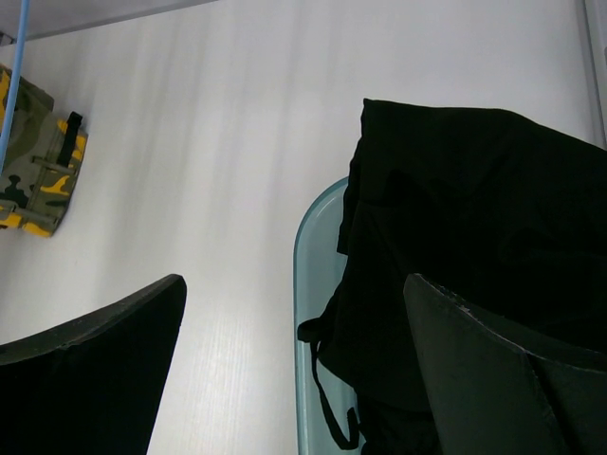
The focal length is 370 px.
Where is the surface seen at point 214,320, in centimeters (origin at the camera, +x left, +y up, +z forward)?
(10.7, -10.9, 44.7)

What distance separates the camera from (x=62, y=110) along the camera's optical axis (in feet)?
2.104

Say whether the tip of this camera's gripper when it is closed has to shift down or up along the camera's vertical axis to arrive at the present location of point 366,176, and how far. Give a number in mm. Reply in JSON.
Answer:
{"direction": "up", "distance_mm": 57}

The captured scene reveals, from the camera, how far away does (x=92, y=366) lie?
0.271ft

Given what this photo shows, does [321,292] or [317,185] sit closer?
[321,292]

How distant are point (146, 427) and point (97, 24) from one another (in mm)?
793

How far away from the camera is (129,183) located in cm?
54.7

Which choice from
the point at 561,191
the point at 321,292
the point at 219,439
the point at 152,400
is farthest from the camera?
the point at 219,439

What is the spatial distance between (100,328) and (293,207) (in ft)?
1.202

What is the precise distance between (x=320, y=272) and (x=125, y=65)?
0.513 meters

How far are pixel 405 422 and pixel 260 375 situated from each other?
174 millimetres

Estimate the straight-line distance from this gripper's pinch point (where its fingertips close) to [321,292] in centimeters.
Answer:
21.2

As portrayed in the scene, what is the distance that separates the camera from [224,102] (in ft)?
1.726

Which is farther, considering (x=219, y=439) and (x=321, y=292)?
(x=219, y=439)

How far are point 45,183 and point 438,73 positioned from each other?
0.565 m

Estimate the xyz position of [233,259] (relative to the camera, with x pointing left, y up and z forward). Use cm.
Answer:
(8.6, -3.5, 45.9)

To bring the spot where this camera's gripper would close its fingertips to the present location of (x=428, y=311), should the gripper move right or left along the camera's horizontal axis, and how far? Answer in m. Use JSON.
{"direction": "right", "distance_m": 0.046}

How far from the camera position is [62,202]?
0.565 metres

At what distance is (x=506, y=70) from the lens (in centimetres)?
40.7

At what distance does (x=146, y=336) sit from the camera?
0.111 metres

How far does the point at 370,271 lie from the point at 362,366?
0.248ft

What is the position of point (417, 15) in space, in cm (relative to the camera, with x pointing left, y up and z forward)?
(-14.3, 26.9, 45.9)

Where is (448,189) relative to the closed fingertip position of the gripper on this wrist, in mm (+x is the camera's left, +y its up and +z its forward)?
(-99, 47, 94)

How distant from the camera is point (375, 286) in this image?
0.256 metres

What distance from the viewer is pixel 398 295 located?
25.3 cm

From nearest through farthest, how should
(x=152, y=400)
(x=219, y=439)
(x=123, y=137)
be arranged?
(x=152, y=400) < (x=219, y=439) < (x=123, y=137)
